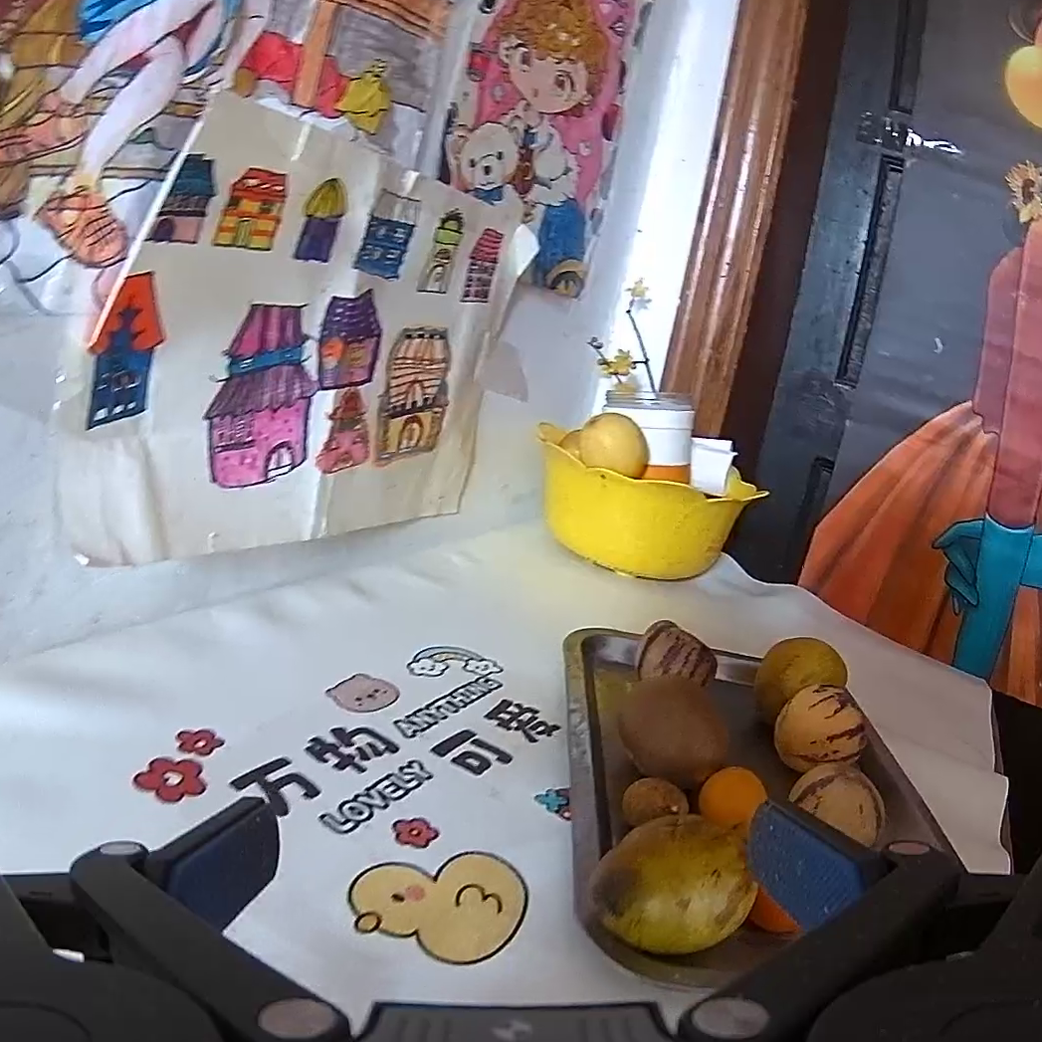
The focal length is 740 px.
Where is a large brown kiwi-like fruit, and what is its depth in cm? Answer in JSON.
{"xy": [669, 724], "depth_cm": 34.4}
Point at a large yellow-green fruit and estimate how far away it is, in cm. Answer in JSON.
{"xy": [675, 890], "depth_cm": 22.5}
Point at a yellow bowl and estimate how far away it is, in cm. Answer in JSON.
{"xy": [625, 525], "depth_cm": 60.2}
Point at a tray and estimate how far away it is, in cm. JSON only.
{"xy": [603, 772], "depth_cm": 35.4}
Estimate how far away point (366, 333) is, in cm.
45.6
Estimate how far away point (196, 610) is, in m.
0.42
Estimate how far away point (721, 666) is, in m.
0.49
